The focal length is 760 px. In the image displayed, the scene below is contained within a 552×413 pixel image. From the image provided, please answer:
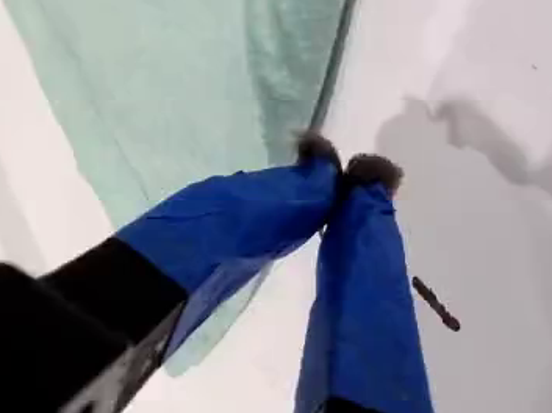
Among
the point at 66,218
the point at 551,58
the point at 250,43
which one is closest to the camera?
the point at 551,58

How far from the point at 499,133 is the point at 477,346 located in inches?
2.34

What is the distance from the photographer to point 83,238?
0.373 meters

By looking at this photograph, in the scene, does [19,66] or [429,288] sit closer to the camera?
[429,288]

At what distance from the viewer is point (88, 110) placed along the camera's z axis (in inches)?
13.99

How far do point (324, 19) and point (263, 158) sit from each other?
0.168ft

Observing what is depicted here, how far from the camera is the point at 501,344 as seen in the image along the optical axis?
0.205 meters

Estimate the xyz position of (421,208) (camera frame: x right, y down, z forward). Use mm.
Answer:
(43, 1, 224)

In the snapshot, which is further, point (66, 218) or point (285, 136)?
point (66, 218)

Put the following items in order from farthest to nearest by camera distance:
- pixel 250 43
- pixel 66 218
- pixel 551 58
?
pixel 66 218 > pixel 250 43 > pixel 551 58

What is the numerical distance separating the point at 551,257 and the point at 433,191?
0.041m

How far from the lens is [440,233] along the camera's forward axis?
0.219m

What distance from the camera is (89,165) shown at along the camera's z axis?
35.9 centimetres

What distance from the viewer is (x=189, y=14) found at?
0.949 ft

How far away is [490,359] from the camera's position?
0.207m

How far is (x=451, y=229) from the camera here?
0.708 ft

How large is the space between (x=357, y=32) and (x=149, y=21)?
10.4cm

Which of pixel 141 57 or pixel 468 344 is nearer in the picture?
pixel 468 344

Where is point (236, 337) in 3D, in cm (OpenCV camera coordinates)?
(-1.5, 5.1, 29.6)

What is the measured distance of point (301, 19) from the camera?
24.7 cm

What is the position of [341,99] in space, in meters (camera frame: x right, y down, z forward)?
(0.021, -0.034, 0.246)

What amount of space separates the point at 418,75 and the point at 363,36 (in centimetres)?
2.5
